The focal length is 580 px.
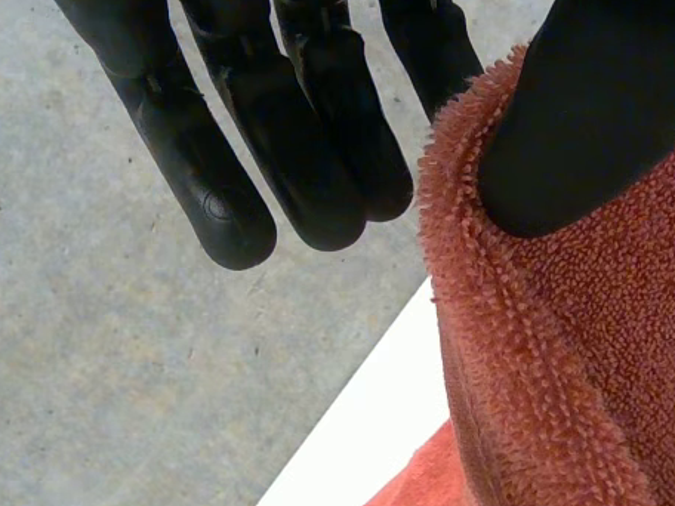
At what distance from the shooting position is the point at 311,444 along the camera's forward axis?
600 mm

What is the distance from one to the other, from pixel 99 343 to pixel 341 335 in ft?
0.787

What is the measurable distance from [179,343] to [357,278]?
195 millimetres

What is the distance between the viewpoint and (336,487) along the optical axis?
47.4 cm

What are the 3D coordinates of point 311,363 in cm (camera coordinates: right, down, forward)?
(-2.7, 11.8, 63.0)

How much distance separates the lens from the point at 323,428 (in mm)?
601

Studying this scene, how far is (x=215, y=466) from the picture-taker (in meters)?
0.609

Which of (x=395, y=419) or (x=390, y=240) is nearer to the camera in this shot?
(x=395, y=419)

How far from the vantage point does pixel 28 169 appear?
0.574 meters

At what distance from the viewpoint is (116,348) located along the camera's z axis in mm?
590

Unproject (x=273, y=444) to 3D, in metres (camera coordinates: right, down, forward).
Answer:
(-0.067, 0.202, 0.621)

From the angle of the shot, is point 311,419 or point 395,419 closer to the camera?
point 395,419

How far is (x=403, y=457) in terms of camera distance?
41.1cm

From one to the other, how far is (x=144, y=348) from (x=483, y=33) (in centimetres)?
51.4

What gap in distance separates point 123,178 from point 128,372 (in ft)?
0.628

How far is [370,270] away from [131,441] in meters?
0.297

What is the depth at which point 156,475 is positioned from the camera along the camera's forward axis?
1.961 ft

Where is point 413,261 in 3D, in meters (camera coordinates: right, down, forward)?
(0.087, 0.009, 0.657)

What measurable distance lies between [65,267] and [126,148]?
0.128 metres

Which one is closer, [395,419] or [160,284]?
[395,419]

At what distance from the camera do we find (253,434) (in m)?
0.618
